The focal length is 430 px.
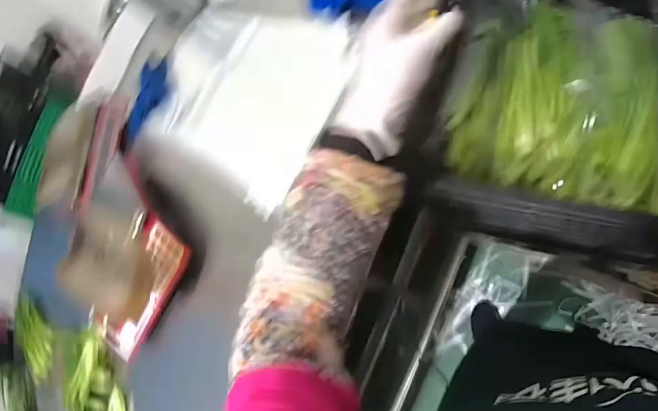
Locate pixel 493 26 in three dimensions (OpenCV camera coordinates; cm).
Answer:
(22.9, -25.4, 53.1)

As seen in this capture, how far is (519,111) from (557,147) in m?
0.072

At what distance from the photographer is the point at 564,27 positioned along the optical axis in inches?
20.13

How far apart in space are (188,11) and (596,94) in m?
0.975

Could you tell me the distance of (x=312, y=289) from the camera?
0.321m

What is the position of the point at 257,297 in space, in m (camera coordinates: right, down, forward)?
(-0.058, 0.073, 0.327)

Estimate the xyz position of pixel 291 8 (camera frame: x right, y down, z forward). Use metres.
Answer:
(-0.090, -0.396, 0.802)

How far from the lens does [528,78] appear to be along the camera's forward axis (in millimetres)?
512

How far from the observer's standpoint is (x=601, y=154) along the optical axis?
1.520 ft

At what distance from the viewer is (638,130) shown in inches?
17.00

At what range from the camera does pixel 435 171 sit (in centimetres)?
55.6

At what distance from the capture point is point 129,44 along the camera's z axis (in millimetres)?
1121

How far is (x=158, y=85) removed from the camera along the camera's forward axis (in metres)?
0.969

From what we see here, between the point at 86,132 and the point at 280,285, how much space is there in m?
0.917

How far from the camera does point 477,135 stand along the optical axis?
1.781 ft
